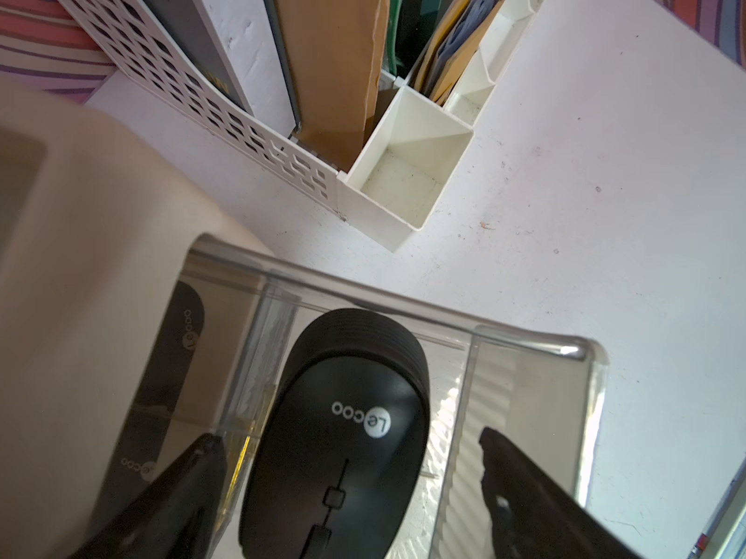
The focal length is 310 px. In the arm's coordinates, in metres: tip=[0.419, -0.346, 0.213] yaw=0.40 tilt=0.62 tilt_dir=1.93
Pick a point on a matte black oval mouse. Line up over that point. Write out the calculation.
Matte black oval mouse: at (335, 488)
Going straight down, the gripper lands at: (342, 366)
Gap right in the image ≈ -0.004 m
Gap up in the image ≈ -0.011 m
Image right, in the arm's axes = (cos(yaw), sin(yaw)) = (cos(0.40), sin(0.40)) = (0.921, 0.389)
Image up, in the arm's axes = (-sin(yaw), cos(yaw)) = (-0.389, 0.921)
Move = gap right × image right + gap up × image up = -0.004 × (0.921, 0.389) + (-0.011) × (-0.389, 0.921) = (0.001, -0.012) m
Target = tip + move = (0.419, -0.346) + (0.001, -0.012) = (0.420, -0.358) m
Distance to move = √(0.001² + (-0.012)²) = 0.012 m
Already lined up (within 0.02 m)? 0.012 < 0.02, so yes
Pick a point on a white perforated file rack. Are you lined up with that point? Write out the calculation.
White perforated file rack: at (238, 121)
Going straight down, the gripper lands at: (342, 366)
Gap right in the image ≈ -0.082 m
Gap up in the image ≈ 0.188 m
Image right, in the arm's axes = (cos(yaw), sin(yaw)) = (cos(0.40), sin(0.40)) = (0.921, 0.389)
Image up, in the arm's axes = (-sin(yaw), cos(yaw)) = (-0.389, 0.921)
Move = gap right × image right + gap up × image up = -0.082 × (0.921, 0.389) + 0.188 × (-0.389, 0.921) = (-0.149, 0.141) m
Target = tip + move = (0.419, -0.346) + (-0.149, 0.141) = (0.270, -0.205) m
Distance to move = √((-0.149)² + 0.141²) = 0.205 m
Lined up (within 0.02 m)? 0.205 ≥ 0.02, so no
